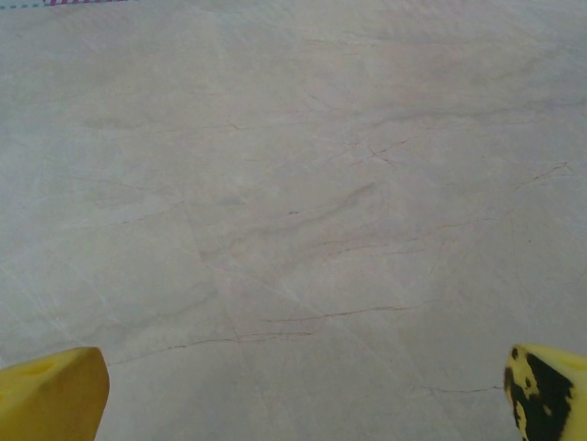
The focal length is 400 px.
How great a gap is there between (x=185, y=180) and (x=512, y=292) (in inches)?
6.71

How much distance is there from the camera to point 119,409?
5.95 inches

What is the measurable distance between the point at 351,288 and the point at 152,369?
0.09 m

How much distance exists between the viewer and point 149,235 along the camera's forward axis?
20.1 cm

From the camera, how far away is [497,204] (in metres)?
0.20

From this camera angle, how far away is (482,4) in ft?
1.04

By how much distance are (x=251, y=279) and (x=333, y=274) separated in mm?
37

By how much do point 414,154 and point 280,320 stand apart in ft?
0.39

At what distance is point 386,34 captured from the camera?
30.2cm

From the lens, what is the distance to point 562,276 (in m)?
0.17

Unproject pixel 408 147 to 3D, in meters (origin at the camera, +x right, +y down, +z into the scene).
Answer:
(0.065, -0.041, 0.224)

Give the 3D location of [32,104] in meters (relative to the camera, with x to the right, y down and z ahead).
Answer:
(-0.187, -0.083, 0.284)

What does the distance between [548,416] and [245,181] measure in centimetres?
17.0

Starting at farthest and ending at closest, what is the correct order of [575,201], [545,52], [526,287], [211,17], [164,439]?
[211,17], [545,52], [575,201], [526,287], [164,439]

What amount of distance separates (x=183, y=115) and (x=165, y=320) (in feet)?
0.47

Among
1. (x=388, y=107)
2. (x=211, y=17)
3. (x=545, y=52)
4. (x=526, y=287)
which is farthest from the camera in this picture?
(x=211, y=17)

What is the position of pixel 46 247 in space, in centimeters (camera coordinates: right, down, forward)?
(-12.5, 1.4, 20.3)

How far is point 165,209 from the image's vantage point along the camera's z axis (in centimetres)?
21.1

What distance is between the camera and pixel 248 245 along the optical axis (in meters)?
0.19

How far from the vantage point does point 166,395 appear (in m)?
0.15

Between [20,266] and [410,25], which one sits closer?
[20,266]

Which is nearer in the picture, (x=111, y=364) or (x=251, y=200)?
(x=111, y=364)

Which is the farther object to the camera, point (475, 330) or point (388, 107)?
point (388, 107)
